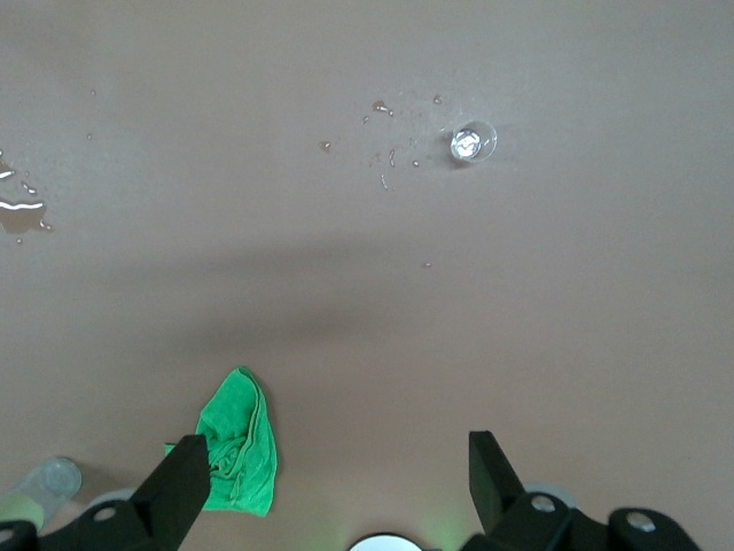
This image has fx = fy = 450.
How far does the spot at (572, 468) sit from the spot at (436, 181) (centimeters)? I get 49.6 cm.
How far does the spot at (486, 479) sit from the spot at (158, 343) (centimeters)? I get 63.8 cm.
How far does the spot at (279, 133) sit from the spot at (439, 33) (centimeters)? I get 24.2 cm.
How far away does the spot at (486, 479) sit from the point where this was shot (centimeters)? Around 12.7 cm.
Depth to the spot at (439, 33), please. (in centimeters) Depth: 55.8 cm.
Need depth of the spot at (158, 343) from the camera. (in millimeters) Looks like 660 mm.
